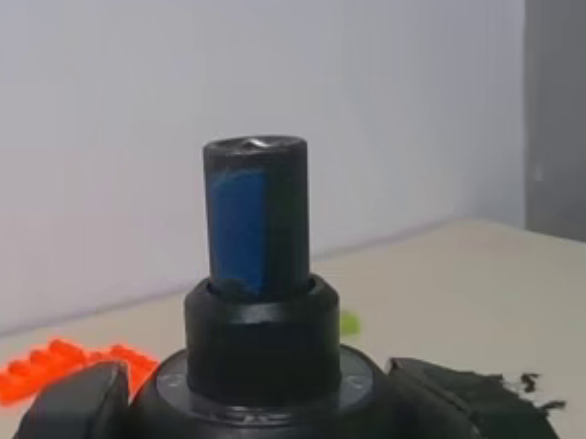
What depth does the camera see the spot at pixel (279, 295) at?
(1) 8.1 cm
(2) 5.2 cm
1
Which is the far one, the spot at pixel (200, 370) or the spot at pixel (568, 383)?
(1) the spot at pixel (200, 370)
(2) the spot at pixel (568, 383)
2
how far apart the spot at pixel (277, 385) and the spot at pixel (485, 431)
2.0 cm
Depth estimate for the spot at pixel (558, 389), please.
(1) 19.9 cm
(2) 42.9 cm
2
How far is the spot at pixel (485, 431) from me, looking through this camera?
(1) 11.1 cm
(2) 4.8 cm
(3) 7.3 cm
3
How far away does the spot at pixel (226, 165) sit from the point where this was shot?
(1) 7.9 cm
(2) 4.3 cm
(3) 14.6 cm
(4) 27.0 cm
1
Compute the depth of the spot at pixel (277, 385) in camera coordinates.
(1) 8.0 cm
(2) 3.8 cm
1
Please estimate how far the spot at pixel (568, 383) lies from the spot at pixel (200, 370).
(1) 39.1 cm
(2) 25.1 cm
1
